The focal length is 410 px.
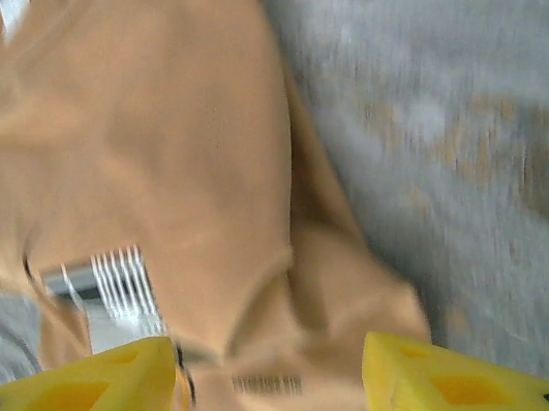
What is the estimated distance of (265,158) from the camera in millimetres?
134

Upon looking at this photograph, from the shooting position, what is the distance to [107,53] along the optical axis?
165 millimetres

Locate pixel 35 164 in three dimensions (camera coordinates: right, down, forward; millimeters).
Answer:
(-114, -19, 188)

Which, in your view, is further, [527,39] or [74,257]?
[74,257]

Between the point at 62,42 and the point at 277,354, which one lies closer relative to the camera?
the point at 277,354

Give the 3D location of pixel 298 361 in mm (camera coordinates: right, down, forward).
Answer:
(8, 55, 142)

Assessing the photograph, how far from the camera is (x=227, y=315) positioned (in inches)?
5.24

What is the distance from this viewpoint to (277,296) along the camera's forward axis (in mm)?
133

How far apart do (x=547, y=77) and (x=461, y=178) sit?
1.34 inches

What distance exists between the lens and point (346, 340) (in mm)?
134

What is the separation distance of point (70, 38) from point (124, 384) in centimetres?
16.6

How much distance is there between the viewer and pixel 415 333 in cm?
12.4

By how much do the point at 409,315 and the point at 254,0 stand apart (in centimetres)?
11.7

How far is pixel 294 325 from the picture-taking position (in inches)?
5.25

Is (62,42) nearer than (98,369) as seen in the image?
No

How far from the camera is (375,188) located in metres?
0.138

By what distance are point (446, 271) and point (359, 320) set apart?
0.032 m

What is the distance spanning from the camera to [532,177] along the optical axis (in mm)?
113

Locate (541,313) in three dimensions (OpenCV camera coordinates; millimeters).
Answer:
(76, 31, 116)

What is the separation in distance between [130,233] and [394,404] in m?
0.104

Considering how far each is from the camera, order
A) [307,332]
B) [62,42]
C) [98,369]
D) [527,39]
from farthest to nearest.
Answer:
[62,42], [307,332], [527,39], [98,369]

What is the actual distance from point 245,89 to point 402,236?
2.86 inches

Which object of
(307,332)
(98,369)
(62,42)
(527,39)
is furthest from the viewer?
(62,42)
